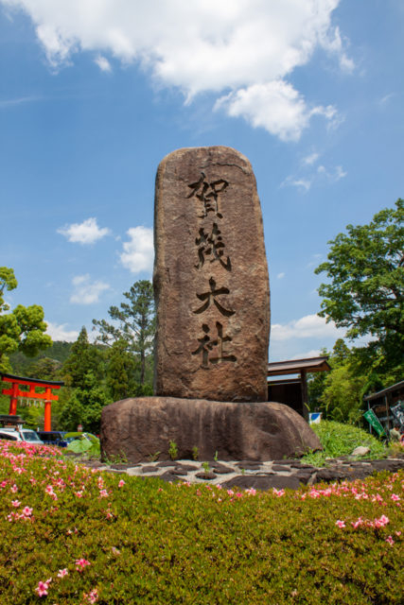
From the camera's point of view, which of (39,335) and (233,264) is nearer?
(233,264)

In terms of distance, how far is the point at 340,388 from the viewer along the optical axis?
20828mm

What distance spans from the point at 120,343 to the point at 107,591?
2622 centimetres

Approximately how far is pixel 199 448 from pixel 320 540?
2.88 metres

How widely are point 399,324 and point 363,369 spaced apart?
8.23ft

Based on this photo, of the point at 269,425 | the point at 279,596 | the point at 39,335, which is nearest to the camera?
the point at 279,596

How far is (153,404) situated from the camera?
4926mm

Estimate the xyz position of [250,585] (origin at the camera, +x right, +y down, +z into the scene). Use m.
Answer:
(0.20, 1.17, 1.76)

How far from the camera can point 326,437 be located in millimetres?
6012

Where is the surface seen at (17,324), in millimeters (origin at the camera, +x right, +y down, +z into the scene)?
(-9895, 1192, 22984)

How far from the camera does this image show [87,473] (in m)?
2.97

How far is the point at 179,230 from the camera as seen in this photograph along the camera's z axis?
19.4 ft

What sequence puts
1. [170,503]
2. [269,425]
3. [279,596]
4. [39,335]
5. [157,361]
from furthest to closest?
1. [39,335]
2. [157,361]
3. [269,425]
4. [170,503]
5. [279,596]

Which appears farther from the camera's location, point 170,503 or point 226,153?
point 226,153

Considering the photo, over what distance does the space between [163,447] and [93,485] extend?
2.10 metres

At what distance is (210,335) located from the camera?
550cm

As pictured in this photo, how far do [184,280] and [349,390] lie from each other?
655 inches

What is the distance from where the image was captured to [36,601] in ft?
5.95

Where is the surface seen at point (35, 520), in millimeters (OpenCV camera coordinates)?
(-899, 1178, 2314)

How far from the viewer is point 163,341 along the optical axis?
554 centimetres

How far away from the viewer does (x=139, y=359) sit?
32812mm

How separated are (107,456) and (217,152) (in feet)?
14.2

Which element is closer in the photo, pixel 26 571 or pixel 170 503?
pixel 26 571
